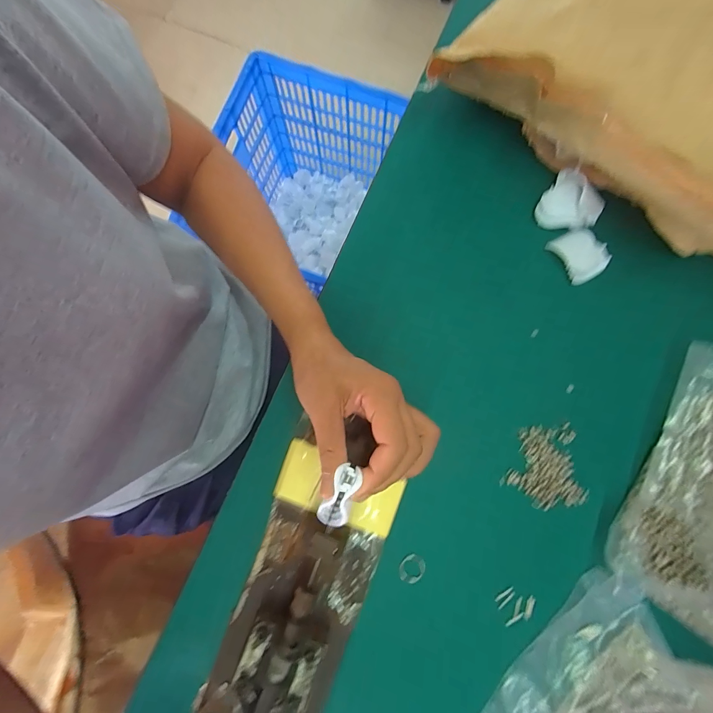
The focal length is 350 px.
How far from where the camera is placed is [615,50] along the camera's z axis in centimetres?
29.8

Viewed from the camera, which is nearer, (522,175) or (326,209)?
(522,175)

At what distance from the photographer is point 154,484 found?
0.40m

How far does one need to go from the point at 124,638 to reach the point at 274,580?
1.024ft

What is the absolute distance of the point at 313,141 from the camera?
961 millimetres

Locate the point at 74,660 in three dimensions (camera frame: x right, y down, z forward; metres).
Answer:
(-0.322, 0.347, 0.396)

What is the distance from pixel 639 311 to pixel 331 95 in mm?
788

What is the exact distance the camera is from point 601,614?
0.971ft

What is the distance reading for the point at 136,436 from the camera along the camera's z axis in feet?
0.90

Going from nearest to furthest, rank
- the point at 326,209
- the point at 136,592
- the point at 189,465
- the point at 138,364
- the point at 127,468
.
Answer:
the point at 138,364
the point at 127,468
the point at 189,465
the point at 136,592
the point at 326,209

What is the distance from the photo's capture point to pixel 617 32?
0.30 metres

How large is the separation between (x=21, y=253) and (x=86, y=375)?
0.243 feet

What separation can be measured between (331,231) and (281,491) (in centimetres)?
80.2

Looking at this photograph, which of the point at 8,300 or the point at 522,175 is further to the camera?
the point at 522,175

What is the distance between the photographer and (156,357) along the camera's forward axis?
0.869 feet

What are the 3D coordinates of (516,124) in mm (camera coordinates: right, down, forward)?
(160, -232, 346)

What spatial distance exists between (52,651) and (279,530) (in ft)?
1.21

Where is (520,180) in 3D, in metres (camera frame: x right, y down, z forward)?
(0.167, -0.179, 0.352)

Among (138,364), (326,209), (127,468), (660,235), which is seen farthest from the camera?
(326,209)

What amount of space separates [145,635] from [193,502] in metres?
0.23

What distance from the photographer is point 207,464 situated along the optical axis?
0.42m

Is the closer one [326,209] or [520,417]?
[520,417]

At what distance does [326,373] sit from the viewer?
262 mm
